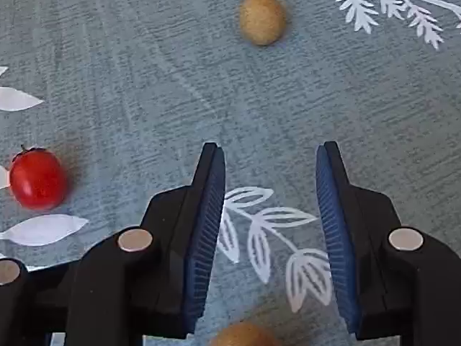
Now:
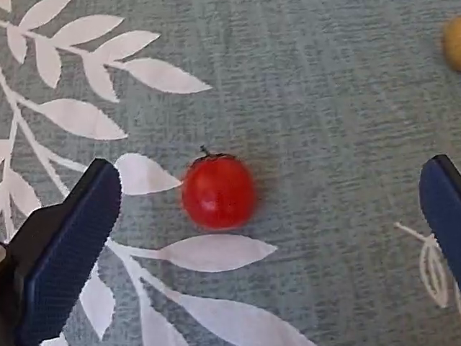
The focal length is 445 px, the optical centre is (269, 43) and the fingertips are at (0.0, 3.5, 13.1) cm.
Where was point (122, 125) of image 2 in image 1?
out of view
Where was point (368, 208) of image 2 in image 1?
[163, 179]
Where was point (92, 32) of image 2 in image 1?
out of view
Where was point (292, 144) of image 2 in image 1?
[101, 135]
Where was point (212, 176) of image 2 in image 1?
[26, 167]
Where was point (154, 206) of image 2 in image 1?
[0, 199]
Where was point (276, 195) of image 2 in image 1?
[87, 178]
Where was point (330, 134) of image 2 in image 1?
[132, 122]
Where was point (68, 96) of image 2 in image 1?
out of view
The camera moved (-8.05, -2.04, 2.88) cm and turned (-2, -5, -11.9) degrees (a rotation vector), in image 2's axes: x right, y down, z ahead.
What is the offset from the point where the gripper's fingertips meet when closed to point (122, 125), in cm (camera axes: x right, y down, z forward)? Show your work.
In image 1: out of view, so can't triangulate
Estimated depth ≈ 18.2 cm
Right of the camera ≈ -6.4 cm
Down from the camera ≈ 3.6 cm
From the fingertips = (right, down, depth) − fingertips = (-6.4, 3.6, 18.2) − (0.0, 3.5, 13.1) = (-6.4, 0.1, 5.1) cm
Between the fingers? no
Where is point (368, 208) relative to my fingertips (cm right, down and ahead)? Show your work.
In image 1: (163, 179)
Lens distortion: too large to triangulate
Estimated depth ≈ 16.3 cm
Right of the camera ≈ 3.9 cm
Down from the camera ≈ 6.5 cm
From the fingertips = (right, down, depth) − fingertips = (3.9, 6.5, 16.3) − (0.0, 3.5, 13.1) = (3.9, 3.0, 3.2) cm
Between the fingers? no
